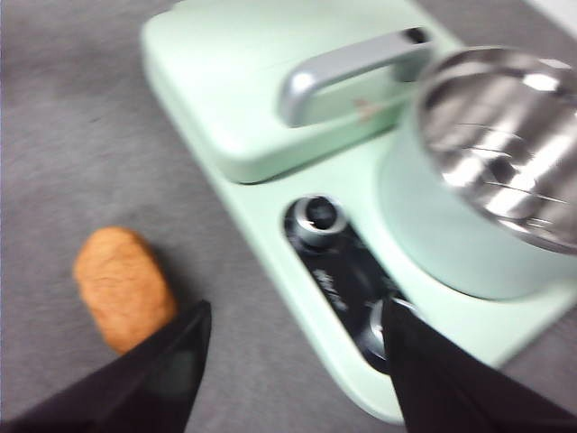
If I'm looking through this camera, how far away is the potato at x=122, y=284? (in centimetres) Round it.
26

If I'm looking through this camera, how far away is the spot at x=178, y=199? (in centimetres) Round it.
35

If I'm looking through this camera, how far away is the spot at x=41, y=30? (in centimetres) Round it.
43

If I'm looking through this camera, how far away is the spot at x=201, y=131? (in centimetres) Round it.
29

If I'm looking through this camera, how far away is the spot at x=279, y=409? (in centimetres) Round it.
28

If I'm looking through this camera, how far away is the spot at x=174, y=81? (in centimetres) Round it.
30

